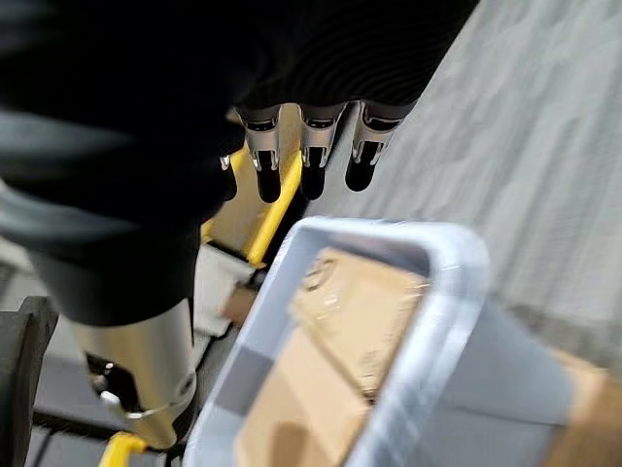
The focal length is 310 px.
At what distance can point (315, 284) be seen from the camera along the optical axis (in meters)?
0.52

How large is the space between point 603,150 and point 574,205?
125mm

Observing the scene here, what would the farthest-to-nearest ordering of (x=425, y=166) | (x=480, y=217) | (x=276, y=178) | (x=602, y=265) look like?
(x=425, y=166) → (x=480, y=217) → (x=602, y=265) → (x=276, y=178)

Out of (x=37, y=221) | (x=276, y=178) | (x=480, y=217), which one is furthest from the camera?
(x=480, y=217)

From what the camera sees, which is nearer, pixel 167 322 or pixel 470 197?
pixel 167 322

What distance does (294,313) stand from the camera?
1.792 feet

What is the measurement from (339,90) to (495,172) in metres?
0.93

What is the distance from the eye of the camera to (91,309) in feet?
0.19

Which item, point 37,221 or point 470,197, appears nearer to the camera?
point 37,221

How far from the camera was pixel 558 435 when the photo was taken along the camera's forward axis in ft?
1.20

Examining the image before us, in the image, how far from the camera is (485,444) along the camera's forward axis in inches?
13.29

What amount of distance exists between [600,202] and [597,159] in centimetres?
10.6

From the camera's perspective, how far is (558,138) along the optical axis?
0.71 m

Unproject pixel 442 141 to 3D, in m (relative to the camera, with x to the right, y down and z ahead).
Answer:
(0.517, -0.380, 1.083)

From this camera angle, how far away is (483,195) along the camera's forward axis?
0.83 m

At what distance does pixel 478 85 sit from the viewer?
103.0 centimetres

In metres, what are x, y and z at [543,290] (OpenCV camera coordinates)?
(0.488, 0.082, 0.603)

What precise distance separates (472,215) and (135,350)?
3.079 feet

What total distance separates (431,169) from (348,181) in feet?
3.38

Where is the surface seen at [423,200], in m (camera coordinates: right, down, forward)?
(0.433, -0.164, 1.043)

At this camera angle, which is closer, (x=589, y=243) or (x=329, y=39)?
(x=329, y=39)

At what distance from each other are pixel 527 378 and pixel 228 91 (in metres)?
0.43

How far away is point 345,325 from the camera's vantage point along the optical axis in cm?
40.1
